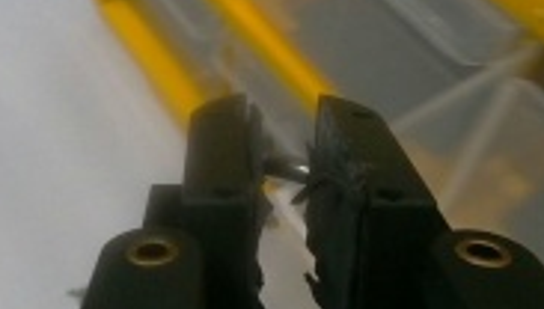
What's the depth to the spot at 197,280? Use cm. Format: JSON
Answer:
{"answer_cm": 7.0}
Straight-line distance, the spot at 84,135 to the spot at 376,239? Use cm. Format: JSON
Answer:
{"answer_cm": 31.2}
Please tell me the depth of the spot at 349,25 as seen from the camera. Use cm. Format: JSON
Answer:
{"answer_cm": 21.8}
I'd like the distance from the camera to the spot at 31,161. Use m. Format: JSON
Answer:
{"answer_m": 0.354}
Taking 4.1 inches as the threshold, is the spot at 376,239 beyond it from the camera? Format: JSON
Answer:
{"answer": false}
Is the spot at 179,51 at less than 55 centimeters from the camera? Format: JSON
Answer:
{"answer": true}
